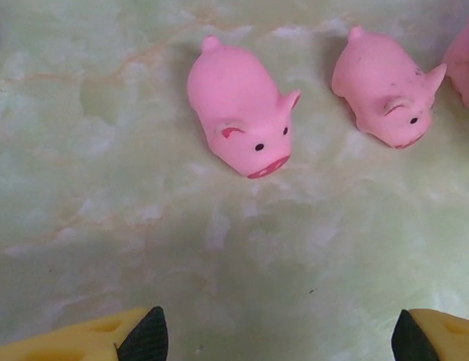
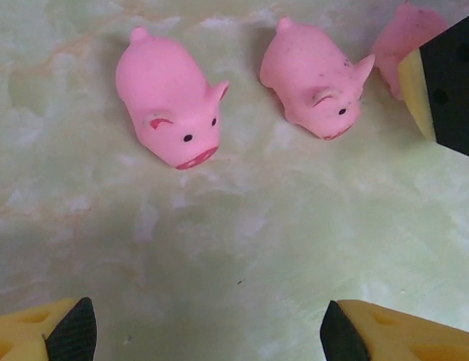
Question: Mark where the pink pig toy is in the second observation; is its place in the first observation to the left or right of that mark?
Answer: right

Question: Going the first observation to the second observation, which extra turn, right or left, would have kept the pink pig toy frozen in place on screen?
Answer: left

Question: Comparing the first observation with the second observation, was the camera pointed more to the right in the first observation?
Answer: no

